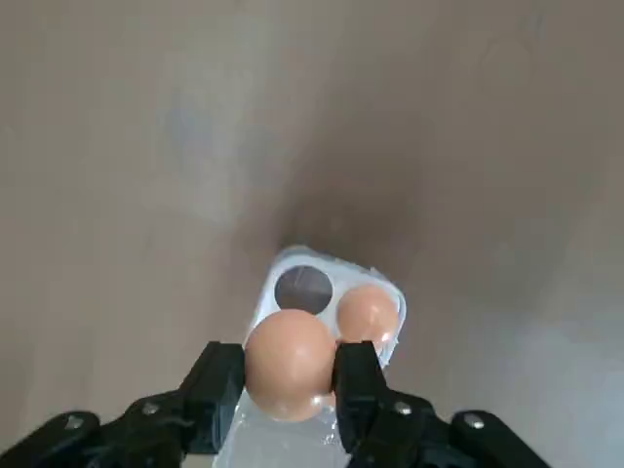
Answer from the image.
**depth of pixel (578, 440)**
35.2 centimetres

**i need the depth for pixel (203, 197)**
26.9 centimetres

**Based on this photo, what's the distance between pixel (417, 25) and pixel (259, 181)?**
15.3 centimetres

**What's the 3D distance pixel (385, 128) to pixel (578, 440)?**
34.3 centimetres

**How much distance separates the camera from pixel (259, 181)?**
27.0 centimetres

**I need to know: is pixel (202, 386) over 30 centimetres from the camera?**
no

